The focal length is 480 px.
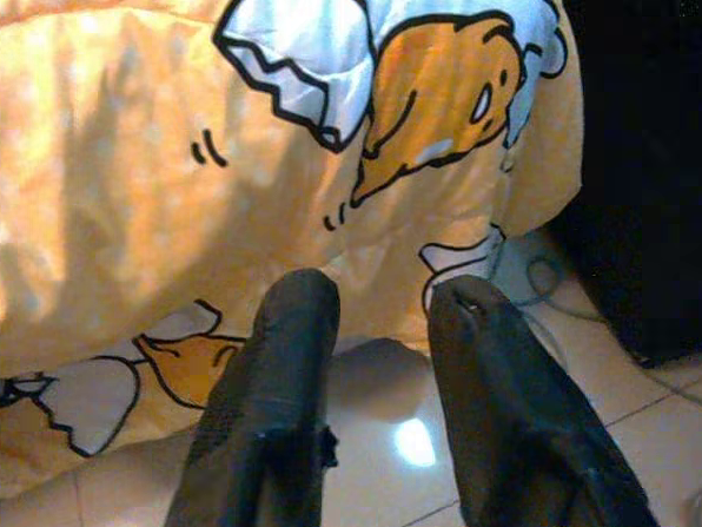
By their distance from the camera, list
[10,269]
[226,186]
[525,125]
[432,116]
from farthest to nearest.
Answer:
[525,125] > [432,116] > [226,186] > [10,269]

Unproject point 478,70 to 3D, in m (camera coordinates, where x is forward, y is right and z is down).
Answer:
(0.350, 0.093, -0.141)

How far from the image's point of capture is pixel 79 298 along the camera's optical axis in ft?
0.769

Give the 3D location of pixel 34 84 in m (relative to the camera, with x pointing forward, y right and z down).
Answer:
(0.194, -0.129, -0.073)

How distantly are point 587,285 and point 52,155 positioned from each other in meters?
0.916

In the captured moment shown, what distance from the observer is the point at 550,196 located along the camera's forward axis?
590 millimetres

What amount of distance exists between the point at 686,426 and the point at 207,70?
3.038 feet

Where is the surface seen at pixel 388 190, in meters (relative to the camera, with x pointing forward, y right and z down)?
(0.388, 0.030, -0.059)

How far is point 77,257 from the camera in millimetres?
225

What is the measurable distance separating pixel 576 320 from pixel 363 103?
28.79 inches

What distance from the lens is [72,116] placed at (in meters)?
0.202

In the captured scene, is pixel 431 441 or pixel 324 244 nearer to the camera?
pixel 324 244

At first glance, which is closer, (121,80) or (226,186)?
(121,80)

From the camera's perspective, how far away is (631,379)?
2.747 ft

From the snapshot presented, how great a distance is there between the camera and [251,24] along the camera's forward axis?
24.4cm

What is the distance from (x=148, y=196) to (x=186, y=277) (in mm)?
56

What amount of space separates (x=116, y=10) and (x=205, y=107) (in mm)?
55

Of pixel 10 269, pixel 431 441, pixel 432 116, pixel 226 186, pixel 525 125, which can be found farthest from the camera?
pixel 431 441

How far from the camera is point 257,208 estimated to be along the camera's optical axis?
284 mm

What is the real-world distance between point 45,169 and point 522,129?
0.367 metres

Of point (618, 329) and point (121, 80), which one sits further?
point (618, 329)

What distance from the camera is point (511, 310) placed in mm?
86

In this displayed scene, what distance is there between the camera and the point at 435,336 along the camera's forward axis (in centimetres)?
10.3
